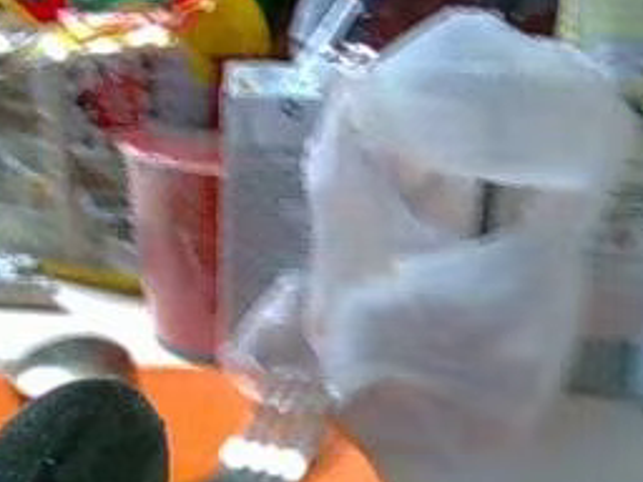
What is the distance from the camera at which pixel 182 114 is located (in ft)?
1.625

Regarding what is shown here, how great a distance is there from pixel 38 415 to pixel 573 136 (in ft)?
0.762

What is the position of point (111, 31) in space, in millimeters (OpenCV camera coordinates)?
(-100, -100, 517)

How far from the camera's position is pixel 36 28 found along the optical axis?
21.76 inches

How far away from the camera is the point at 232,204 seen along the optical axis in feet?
1.120

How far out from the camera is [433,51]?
29.2 cm

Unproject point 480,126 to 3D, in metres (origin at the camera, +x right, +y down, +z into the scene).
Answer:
(0.046, -0.031, 0.290)

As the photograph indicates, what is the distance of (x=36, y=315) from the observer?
1.578ft

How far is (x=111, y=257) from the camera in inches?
20.44

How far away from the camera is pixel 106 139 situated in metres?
0.506

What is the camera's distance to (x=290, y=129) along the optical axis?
1.087 ft

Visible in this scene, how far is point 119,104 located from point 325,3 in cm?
11.1

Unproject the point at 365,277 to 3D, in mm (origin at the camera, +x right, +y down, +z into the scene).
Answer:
(13, 11, 294)

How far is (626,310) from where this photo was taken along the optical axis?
0.382m

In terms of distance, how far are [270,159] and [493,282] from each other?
8.5cm

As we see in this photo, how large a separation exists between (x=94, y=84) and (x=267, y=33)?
9.4cm
